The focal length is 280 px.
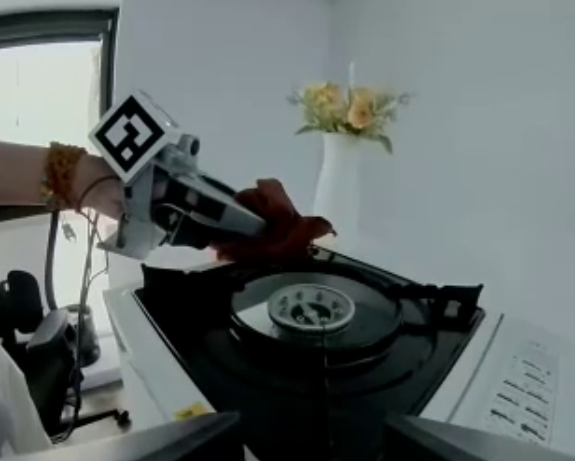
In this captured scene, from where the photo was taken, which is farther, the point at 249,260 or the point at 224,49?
the point at 224,49

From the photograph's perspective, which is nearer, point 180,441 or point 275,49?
point 180,441

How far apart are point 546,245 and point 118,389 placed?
1830mm

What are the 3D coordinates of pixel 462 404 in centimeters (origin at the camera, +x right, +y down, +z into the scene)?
(9.1, 8.8, 11.2)

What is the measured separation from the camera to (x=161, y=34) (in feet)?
3.525

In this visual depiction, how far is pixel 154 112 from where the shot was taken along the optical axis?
0.801 feet

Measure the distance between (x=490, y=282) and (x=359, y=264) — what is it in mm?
832

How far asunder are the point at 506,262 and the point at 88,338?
5.679 feet

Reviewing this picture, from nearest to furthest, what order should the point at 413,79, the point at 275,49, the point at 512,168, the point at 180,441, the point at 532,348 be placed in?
the point at 180,441, the point at 532,348, the point at 512,168, the point at 413,79, the point at 275,49

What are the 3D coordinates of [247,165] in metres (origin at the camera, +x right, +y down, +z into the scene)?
(-0.203, -0.331, 1.428)

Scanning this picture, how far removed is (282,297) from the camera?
0.740 ft

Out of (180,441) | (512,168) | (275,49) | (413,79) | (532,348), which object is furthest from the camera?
(275,49)

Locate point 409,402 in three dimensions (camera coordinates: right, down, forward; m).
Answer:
(0.062, 0.086, 0.117)

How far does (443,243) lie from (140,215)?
1.039m

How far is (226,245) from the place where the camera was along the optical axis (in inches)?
11.58

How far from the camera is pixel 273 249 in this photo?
0.945 ft

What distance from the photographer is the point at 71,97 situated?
3.895ft

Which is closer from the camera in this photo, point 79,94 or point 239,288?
point 239,288

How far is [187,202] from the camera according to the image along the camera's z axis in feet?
0.849

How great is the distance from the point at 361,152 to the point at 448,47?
2.676 feet

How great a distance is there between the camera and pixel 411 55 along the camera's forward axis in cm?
105.0

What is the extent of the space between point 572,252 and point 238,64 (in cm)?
151.7

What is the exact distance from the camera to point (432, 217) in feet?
3.377
